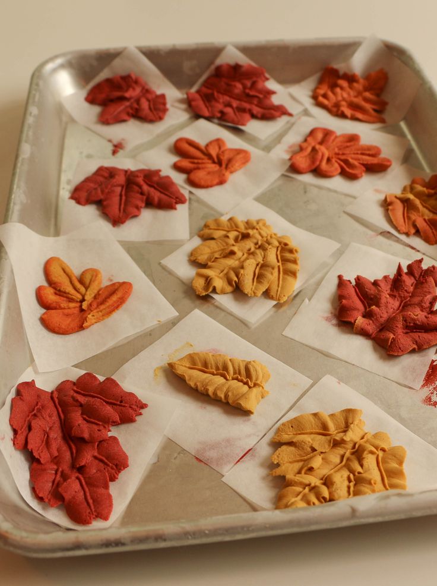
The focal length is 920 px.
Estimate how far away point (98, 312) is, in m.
0.495
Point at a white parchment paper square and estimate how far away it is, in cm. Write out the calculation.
Position in the image: (199, 409)
Opposite edges: (146, 349), (269, 427)
Apparent span = √((269 - 146)² + (427 - 349)²) = 146 px
Real span ≈ 7.3 cm
Distance = focal length × real span / apparent span = 920 × 7.3 / 146 = 46.0 cm
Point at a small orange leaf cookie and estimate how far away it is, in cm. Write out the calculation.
Position in the image: (78, 298)
Opposite edges: (36, 295), (127, 298)
Apparent span = √((127 - 36)² + (298 - 295)²) = 91 px
Real span ≈ 4.9 cm
Distance = focal length × real span / apparent span = 920 × 4.9 / 91 = 49.5 cm
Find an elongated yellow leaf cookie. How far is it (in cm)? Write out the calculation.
Position in the image: (333, 459)
Opposite edges: (272, 460), (405, 457)
Apparent span = √((405 - 272)² + (460 - 457)²) = 133 px
Real span ≈ 6.1 cm
Distance = focal length × real span / apparent span = 920 × 6.1 / 133 = 42.2 cm
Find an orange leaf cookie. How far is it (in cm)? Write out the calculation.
Position in the image: (337, 155)
Opposite edges: (292, 155), (390, 161)
Apparent span = √((390 - 292)² + (161 - 155)²) = 98 px
Real span ≈ 6.2 cm
Distance = focal length × real span / apparent span = 920 × 6.2 / 98 = 58.2 cm
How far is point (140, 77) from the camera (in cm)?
64.0
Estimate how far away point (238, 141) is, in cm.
60.3
